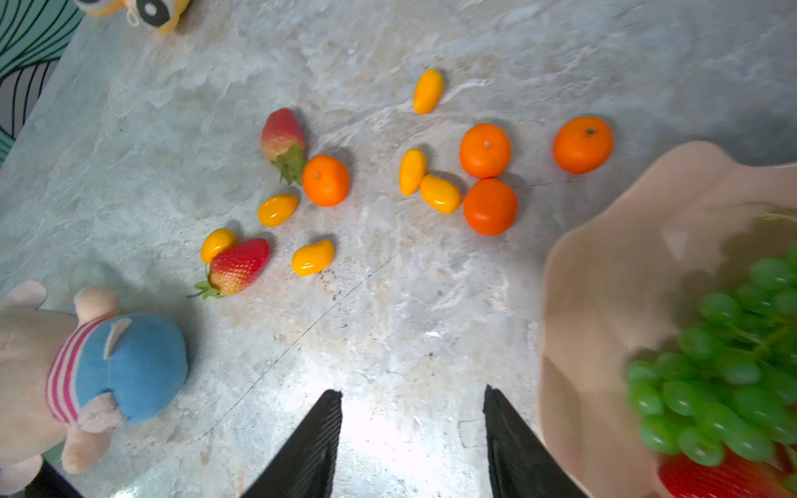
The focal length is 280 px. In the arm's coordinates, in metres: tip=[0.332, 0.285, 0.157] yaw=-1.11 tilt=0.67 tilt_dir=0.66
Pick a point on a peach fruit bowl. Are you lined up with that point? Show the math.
Peach fruit bowl: pixel (613, 275)
Going straight down, the gripper lands at: (433, 345)
Error right in the image ≈ 0.132 m
Error up in the image ≈ 0.053 m
Image right, in the arm's axes = (cos(yaw), sin(yaw)) = (cos(-1.11), sin(-1.11)) = (0.445, -0.896)
Image up, in the arm's axes = (-sin(yaw), cos(yaw)) = (0.896, 0.445)
Move = error right × image right + error up × image up = 0.132 × (0.445, -0.896) + 0.053 × (0.896, 0.445) = (0.106, -0.095) m
Goal = tip + move = (0.332, 0.285) + (0.106, -0.095) = (0.438, 0.190) m
Distance to move = √(0.106² + (-0.095)²) = 0.142 m
Lined up (within 0.02 m)? 0.142 ≥ 0.02, so no
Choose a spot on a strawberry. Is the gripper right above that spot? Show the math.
Strawberry: pixel (724, 478)
Going straight down, the gripper lands at: (433, 345)
Error right in the image ≈ 0.163 m
Error up in the image ≈ -0.055 m
Image right, in the arm's axes = (cos(yaw), sin(yaw)) = (cos(-1.11), sin(-1.11)) = (0.445, -0.896)
Image up, in the arm's axes = (-sin(yaw), cos(yaw)) = (0.896, 0.445)
Move = error right × image right + error up × image up = 0.163 × (0.445, -0.896) + (-0.055) × (0.896, 0.445) = (0.023, -0.171) m
Goal = tip + move = (0.332, 0.285) + (0.023, -0.171) = (0.355, 0.114) m
Distance to move = √(0.023² + (-0.171)²) = 0.173 m
Lined up (within 0.02 m)? 0.173 ≥ 0.02, so no
